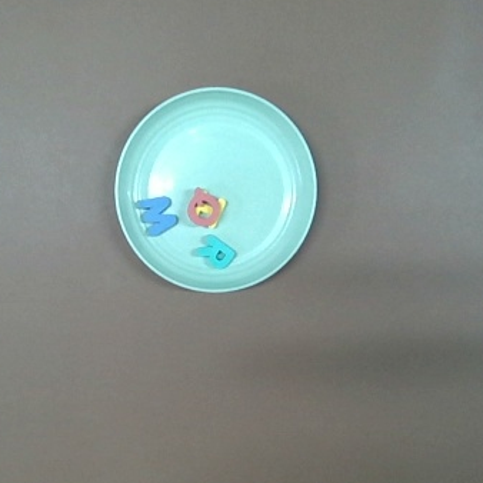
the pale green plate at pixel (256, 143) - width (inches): 7.9
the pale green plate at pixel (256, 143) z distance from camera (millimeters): 558
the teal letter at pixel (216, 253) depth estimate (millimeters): 569
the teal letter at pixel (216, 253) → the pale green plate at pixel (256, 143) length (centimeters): 11.8
